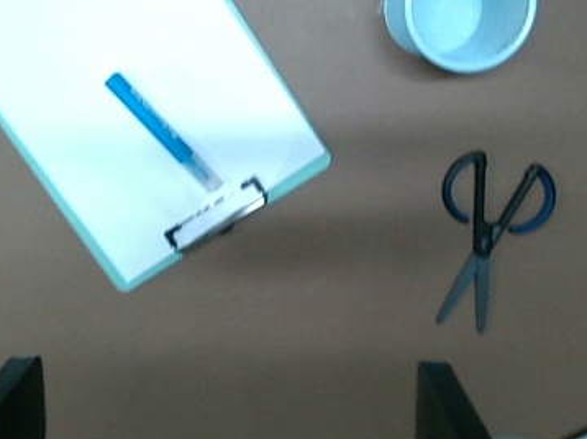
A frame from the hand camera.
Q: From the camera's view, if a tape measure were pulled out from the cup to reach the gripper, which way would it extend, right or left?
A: left
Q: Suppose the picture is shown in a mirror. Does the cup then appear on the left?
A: yes
